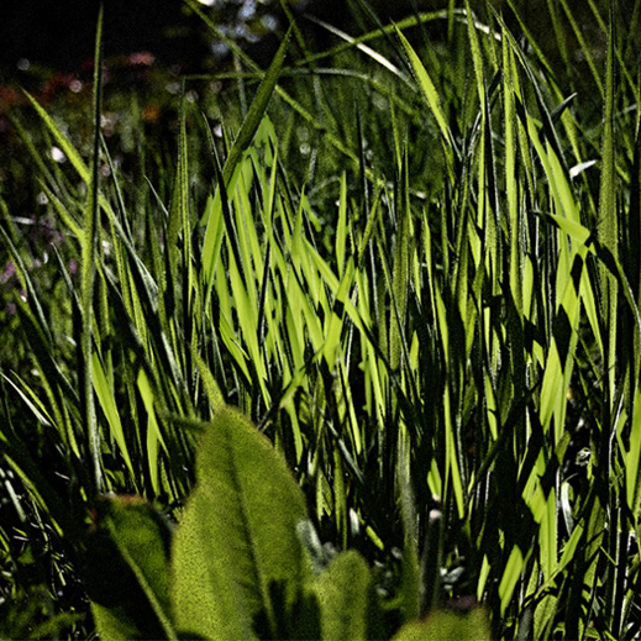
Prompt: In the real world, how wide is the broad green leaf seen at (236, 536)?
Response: approximately 0.049 metres

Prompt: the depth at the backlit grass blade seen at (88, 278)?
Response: approximately 0.497 metres

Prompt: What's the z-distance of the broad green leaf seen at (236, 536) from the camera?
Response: approximately 0.468 metres

